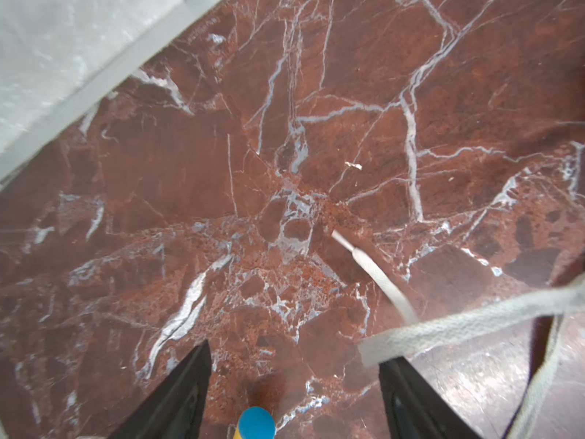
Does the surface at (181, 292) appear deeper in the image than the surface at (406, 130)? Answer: yes
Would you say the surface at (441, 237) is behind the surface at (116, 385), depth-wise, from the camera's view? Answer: no
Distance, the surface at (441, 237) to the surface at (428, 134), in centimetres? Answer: 6.6 centimetres
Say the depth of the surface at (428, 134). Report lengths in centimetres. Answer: 16.6 centimetres
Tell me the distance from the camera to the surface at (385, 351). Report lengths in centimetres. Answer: 17.3 centimetres
